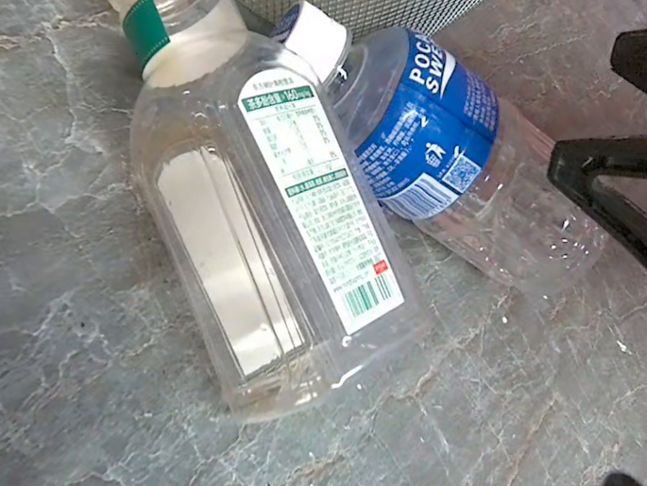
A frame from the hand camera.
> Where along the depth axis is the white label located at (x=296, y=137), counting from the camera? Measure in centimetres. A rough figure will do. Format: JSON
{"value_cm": 19}
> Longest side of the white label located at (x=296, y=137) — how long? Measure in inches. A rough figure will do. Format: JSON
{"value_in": 3}
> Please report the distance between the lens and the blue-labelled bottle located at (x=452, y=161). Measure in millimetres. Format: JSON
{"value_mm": 243}
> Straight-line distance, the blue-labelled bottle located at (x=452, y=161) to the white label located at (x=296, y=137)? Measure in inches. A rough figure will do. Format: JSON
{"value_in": 3}
